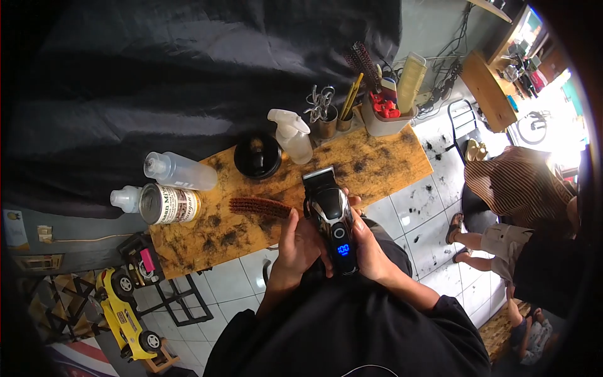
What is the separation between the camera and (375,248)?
0.224 m

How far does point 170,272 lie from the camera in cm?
43.4

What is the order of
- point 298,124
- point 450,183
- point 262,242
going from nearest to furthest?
point 298,124 → point 262,242 → point 450,183

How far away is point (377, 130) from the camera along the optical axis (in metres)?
0.358

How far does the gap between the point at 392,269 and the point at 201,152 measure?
17.07 inches

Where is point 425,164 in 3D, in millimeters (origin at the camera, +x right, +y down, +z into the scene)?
(298, -67, 374)

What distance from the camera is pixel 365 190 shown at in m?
0.391

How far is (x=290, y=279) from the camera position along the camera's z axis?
301mm

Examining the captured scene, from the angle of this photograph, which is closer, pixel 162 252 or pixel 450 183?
pixel 162 252

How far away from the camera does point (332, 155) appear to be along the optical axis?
16.03 inches

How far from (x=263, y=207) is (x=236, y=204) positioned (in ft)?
0.197

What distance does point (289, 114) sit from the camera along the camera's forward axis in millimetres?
227

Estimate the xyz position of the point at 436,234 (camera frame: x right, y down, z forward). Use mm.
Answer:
(1018, 305, 1130)

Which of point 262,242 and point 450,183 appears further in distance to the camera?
point 450,183

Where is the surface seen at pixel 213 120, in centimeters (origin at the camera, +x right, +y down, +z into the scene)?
(-14.8, -12.8, 30.0)

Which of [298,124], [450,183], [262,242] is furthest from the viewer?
[450,183]

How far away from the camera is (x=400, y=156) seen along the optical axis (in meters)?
0.384

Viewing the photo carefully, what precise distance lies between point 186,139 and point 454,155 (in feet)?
5.352

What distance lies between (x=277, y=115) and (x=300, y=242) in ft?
0.580

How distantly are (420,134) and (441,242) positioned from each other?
84.2 centimetres

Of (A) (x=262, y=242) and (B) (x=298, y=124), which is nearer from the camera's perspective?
(B) (x=298, y=124)

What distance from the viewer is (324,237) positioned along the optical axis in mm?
246

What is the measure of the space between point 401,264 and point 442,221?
1.090 meters
